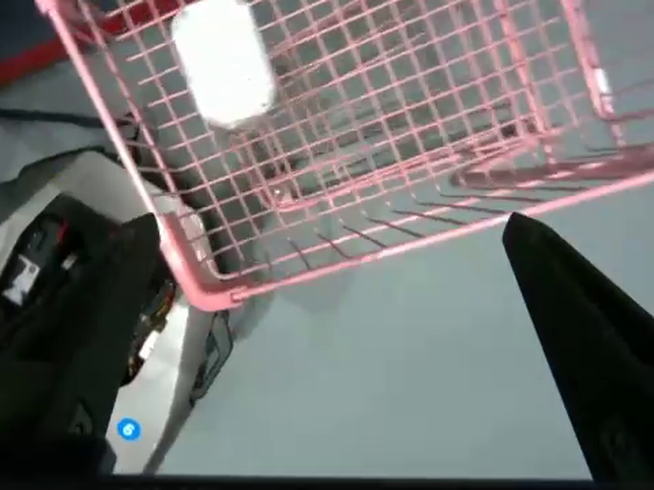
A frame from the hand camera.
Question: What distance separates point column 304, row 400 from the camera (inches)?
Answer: Around 43.7 inches.

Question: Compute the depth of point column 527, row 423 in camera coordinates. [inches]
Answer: Approximately 44.8 inches.

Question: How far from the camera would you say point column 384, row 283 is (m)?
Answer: Around 1.041 metres.

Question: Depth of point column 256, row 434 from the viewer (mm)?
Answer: Its depth is about 1136 millimetres.

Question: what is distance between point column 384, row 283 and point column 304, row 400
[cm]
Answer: I get 36.3 centimetres.

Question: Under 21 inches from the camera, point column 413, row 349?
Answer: No.

